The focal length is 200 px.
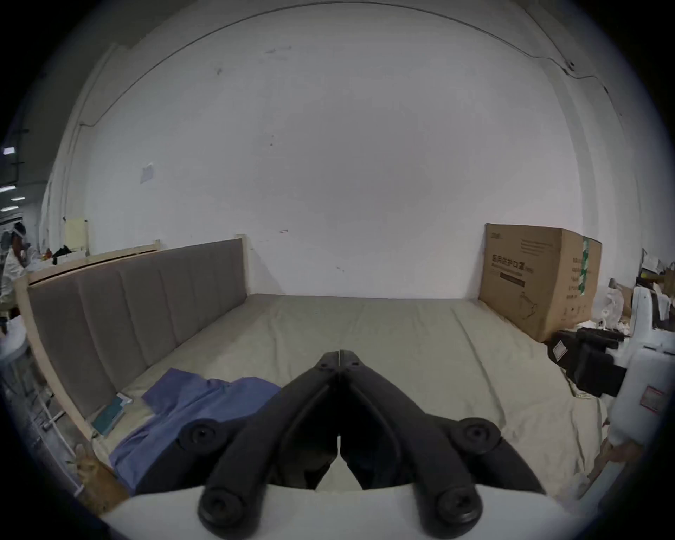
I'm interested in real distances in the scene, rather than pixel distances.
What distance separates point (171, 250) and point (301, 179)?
0.77 m

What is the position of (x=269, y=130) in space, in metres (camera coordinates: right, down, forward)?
(-0.415, -0.857, 0.984)

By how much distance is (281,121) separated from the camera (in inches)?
38.07

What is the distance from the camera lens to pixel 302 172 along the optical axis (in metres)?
1.04

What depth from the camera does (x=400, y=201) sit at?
3.422 feet

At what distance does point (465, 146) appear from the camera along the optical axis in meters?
0.92

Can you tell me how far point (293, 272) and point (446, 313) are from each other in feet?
2.90

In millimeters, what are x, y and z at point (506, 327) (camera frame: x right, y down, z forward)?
(794, 268, 701)

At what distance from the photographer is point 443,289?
1136 mm

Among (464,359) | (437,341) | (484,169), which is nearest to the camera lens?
(464,359)

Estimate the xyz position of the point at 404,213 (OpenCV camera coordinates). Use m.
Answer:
(0.377, -0.324, 1.056)

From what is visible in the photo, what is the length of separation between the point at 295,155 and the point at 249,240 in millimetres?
577

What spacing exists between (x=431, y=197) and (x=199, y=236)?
4.974 feet

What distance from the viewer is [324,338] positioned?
71.4 centimetres

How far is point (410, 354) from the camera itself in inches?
23.76

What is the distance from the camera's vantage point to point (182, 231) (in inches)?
45.52

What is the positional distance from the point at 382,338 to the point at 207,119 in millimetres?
1754

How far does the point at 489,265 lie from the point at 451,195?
49.2 cm

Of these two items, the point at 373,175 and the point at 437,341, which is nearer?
the point at 437,341

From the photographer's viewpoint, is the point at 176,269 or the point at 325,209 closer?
the point at 176,269

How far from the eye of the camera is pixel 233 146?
101.0 cm

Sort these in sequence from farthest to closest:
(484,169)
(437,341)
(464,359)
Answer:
(484,169), (437,341), (464,359)
